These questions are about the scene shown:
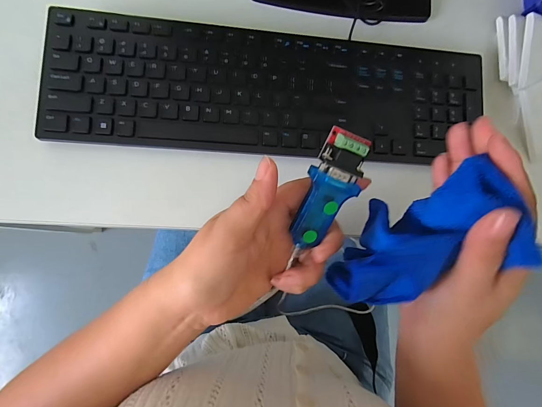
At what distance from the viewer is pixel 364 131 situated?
30.9 centimetres

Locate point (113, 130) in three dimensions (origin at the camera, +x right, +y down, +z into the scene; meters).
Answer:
(-0.143, -0.067, 0.277)

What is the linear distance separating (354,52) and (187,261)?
0.870 feet

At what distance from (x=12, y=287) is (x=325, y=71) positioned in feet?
3.636

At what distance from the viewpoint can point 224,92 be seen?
0.960 feet

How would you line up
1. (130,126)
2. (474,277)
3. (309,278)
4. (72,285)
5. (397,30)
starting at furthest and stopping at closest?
(72,285) → (397,30) → (130,126) → (309,278) → (474,277)

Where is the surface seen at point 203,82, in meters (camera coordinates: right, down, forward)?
(-0.064, -0.116, 0.292)

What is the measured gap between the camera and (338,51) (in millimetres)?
312

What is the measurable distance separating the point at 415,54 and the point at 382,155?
116 mm

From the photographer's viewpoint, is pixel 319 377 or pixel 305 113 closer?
pixel 319 377

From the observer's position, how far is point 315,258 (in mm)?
220

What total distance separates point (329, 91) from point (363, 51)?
5.8 centimetres

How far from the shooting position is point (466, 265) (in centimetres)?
18.6

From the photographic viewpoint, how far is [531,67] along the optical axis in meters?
0.321

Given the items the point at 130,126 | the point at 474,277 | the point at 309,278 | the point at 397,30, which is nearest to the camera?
the point at 474,277

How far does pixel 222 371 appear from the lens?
0.251 m

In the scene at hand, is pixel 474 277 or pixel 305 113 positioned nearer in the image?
pixel 474 277

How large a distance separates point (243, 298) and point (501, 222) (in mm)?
170

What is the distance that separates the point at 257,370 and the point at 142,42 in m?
0.319

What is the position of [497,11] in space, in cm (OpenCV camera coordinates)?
(27.8, -23.5, 37.5)

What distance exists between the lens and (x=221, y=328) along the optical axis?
401 mm

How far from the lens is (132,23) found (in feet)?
0.947

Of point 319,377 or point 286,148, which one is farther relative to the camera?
point 286,148
